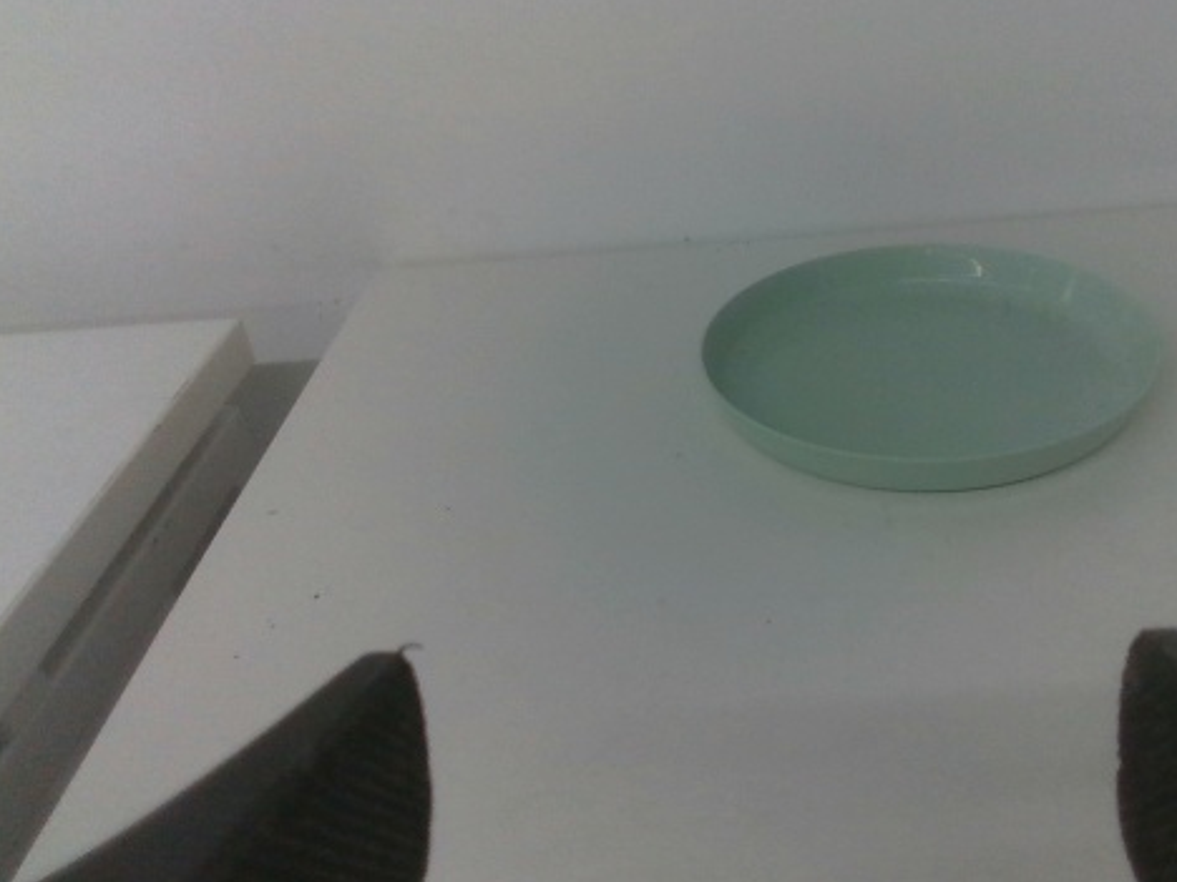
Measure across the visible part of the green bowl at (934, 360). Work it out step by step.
True span ≈ 18.1 cm
Edges: (705, 368), (1158, 368)
Apparent span = 1158 - 705 = 453 px
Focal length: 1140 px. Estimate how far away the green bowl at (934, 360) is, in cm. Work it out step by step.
Distance from the camera = focal length · true span / apparent span = 1140 · 18.1 / 453 = 45.5 cm
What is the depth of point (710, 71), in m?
0.57
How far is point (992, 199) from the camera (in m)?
0.62
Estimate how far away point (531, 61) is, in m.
0.57
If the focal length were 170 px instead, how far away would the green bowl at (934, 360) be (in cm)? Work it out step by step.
Distance from the camera = focal length · true span / apparent span = 170 · 18.1 / 453 = 6.8 cm
